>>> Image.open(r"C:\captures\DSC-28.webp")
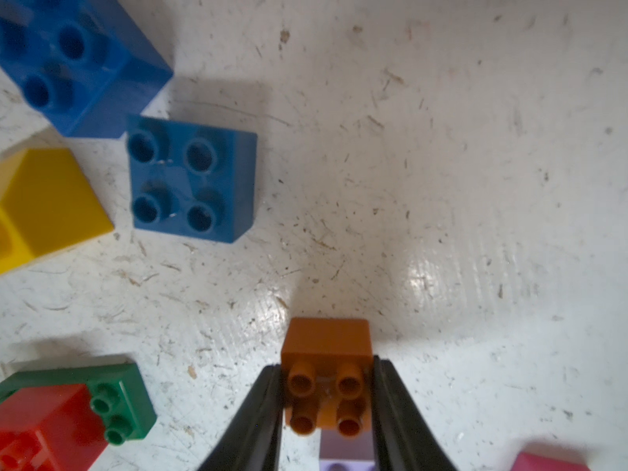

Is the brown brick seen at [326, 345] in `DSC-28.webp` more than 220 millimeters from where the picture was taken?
no

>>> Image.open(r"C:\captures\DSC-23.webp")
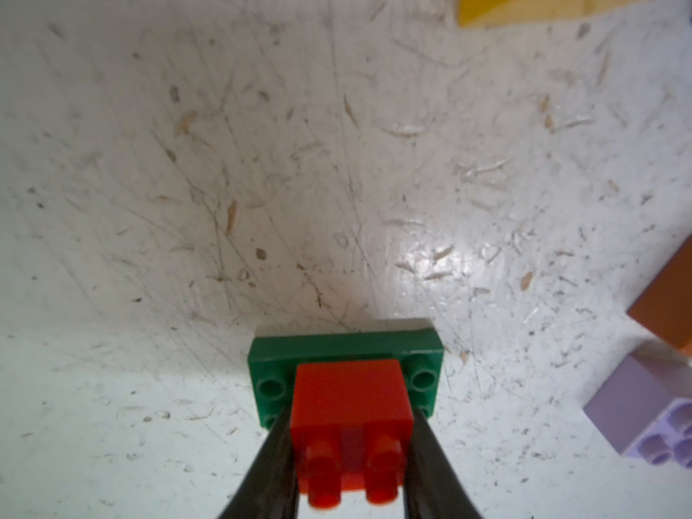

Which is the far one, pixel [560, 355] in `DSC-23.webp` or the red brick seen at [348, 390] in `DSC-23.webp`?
pixel [560, 355] in `DSC-23.webp`

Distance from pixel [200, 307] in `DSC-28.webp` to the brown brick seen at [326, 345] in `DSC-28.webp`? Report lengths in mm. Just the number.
60

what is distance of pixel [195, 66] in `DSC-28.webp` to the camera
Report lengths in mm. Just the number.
91

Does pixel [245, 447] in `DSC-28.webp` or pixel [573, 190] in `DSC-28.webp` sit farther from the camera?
pixel [573, 190] in `DSC-28.webp`

